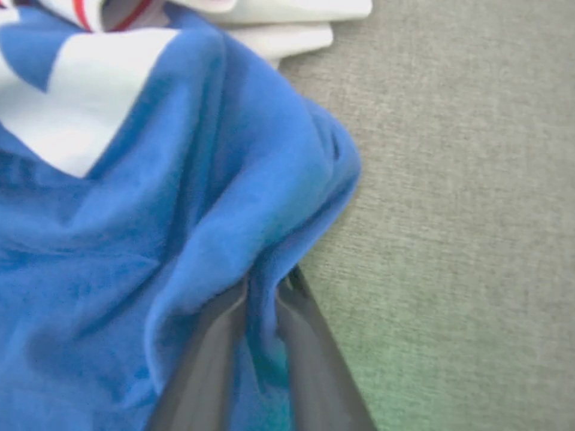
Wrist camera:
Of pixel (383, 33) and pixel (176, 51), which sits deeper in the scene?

Pixel (383, 33).

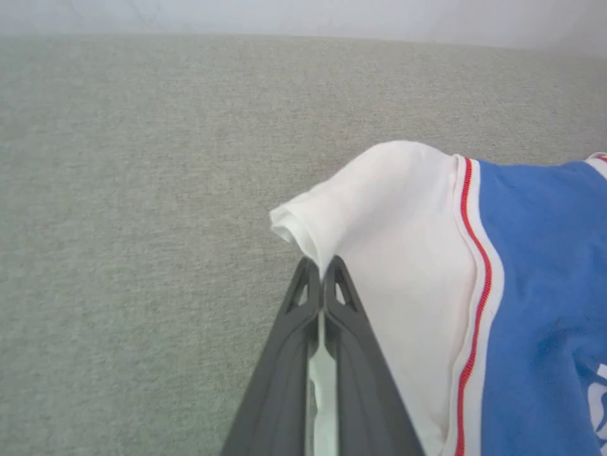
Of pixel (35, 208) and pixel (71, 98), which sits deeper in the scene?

Pixel (71, 98).

